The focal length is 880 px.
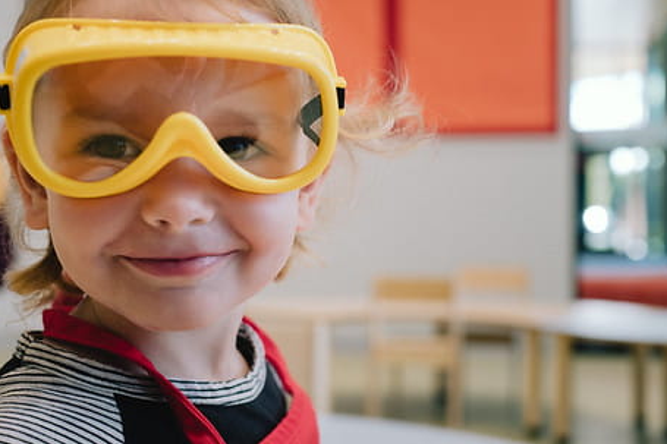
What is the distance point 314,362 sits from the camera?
7.10 feet

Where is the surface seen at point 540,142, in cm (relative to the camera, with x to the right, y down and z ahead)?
(157, -60, 660)

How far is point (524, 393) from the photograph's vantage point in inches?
221

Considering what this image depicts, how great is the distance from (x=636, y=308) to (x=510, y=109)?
7.71 feet

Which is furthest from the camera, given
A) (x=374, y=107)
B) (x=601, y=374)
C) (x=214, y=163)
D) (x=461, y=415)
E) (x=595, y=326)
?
(x=601, y=374)

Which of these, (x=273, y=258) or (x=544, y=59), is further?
(x=544, y=59)

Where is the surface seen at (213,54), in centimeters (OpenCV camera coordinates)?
(-9, -12, 64)

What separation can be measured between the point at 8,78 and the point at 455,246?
6.19 meters

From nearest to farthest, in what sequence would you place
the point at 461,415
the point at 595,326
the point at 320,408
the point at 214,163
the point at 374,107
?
1. the point at 214,163
2. the point at 374,107
3. the point at 320,408
4. the point at 595,326
5. the point at 461,415

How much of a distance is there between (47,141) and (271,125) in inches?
6.8

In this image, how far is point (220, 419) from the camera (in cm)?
76

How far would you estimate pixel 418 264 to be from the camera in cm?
682

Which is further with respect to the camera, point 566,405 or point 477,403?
point 477,403

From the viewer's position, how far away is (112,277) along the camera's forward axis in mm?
685

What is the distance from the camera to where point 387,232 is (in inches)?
269

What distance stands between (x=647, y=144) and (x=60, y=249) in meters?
8.48

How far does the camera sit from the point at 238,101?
27.6 inches

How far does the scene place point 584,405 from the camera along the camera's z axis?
5217mm

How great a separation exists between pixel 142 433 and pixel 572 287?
6.25 m

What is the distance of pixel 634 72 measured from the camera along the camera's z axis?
8.87 metres

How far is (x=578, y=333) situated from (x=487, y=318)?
70 cm

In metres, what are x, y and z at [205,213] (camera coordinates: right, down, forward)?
(-0.10, -0.01, 0.68)
